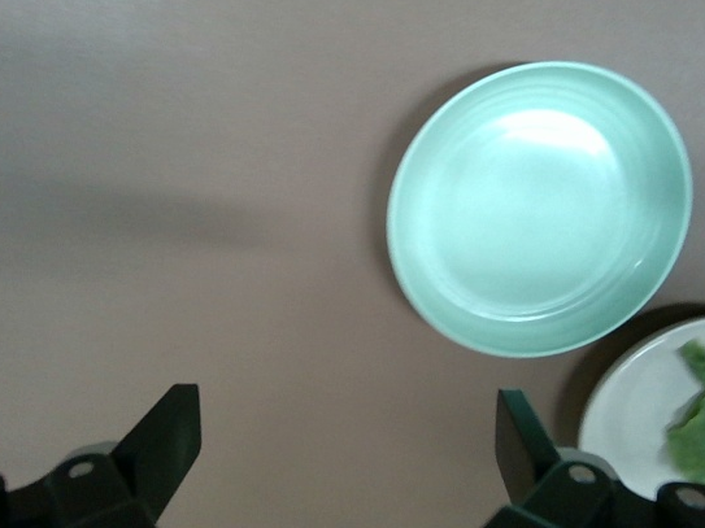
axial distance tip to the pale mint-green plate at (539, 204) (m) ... 0.184
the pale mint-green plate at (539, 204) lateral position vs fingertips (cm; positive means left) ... -11.8
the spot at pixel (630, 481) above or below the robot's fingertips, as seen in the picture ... below
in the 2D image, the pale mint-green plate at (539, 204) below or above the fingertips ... above
